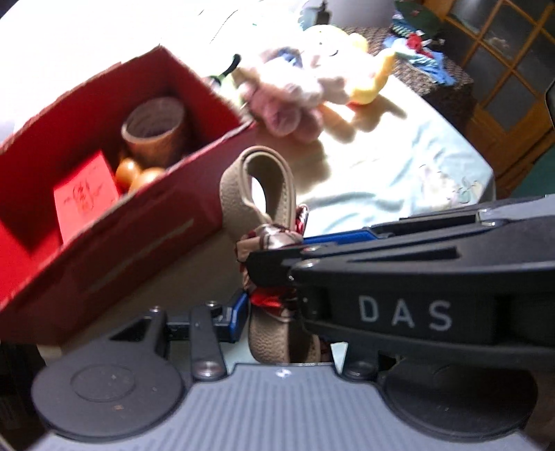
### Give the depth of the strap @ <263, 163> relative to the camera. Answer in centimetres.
14.5 cm

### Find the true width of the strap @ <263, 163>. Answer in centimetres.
4.3 cm

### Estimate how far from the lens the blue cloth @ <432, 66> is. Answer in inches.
28.8 in

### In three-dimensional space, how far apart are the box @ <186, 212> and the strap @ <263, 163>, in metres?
0.092 m

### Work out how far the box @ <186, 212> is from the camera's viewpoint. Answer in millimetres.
201 mm

